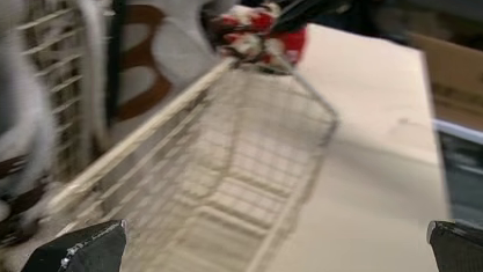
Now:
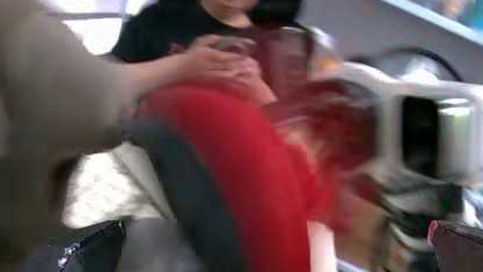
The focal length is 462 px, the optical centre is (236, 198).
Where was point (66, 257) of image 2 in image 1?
on the gripper
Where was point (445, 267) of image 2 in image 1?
on the gripper
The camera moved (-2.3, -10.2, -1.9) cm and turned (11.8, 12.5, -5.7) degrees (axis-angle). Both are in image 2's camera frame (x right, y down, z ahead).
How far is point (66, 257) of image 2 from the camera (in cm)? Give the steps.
In image 1: it moves with the camera, so can't triangulate
Depth by eye ≈ 7.3 cm
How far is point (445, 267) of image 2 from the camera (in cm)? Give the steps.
In image 1: it moves with the camera, so can't triangulate
Depth by eye ≈ 9.8 cm
